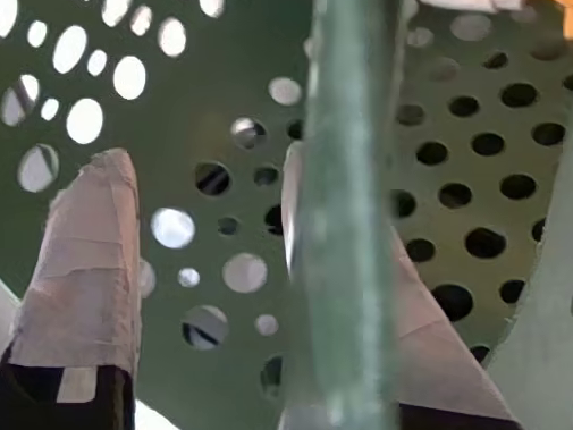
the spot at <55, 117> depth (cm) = 21.2
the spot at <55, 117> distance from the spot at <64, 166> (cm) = 1.5
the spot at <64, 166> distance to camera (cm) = 21.2
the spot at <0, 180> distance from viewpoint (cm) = 20.2
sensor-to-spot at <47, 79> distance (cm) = 21.1
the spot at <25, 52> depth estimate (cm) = 20.8
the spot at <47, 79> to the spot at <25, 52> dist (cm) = 1.0
